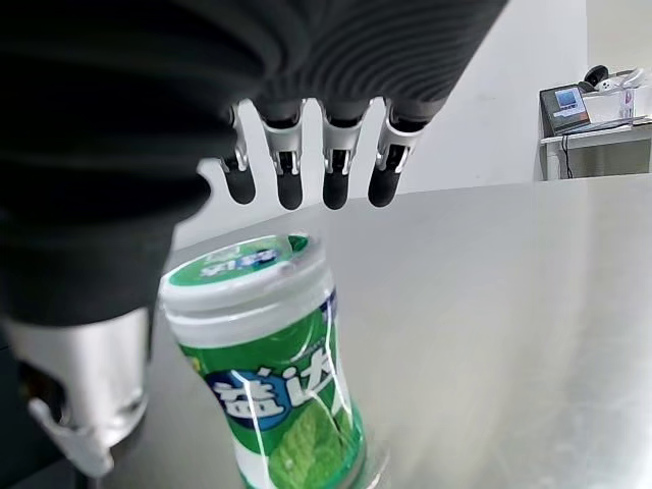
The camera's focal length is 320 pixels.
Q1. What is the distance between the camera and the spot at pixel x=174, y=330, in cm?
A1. 7.8 cm

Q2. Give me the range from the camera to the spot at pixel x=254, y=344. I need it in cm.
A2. 7.4 cm

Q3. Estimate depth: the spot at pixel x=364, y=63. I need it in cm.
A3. 6.2 cm

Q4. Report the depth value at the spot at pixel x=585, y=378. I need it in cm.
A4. 12.3 cm

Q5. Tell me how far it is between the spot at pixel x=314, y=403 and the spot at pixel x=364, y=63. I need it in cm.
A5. 8.2 cm

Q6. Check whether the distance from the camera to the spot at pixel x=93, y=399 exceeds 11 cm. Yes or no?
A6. no

